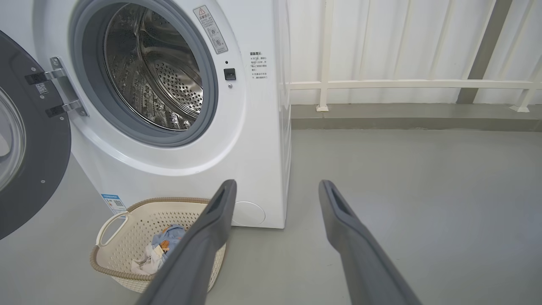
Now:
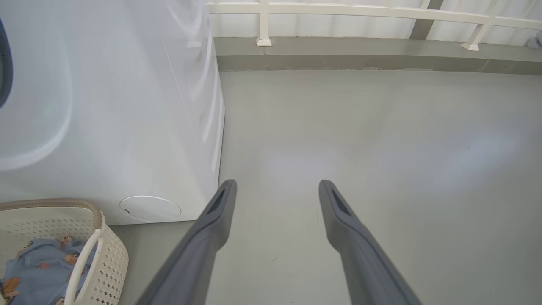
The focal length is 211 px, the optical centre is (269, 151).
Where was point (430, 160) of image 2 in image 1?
[475, 207]
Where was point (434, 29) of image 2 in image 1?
[481, 95]
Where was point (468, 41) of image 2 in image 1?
[517, 104]
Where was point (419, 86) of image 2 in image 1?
[467, 144]
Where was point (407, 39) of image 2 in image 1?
[454, 103]
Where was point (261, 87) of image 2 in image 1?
[319, 141]
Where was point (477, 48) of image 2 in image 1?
[526, 110]
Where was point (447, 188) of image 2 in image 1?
[490, 231]
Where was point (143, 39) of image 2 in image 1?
[278, 114]
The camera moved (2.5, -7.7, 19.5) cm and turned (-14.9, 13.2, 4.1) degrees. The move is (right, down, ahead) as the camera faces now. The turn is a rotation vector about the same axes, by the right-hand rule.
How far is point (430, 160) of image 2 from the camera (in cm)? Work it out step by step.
In image 1: (475, 207)
Lens distortion: too large to triangulate
Depth by eye ≈ 59.3 cm
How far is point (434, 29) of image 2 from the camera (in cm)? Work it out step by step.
In image 1: (481, 95)
Lens distortion: too large to triangulate
Depth by eye ≈ 104.2 cm
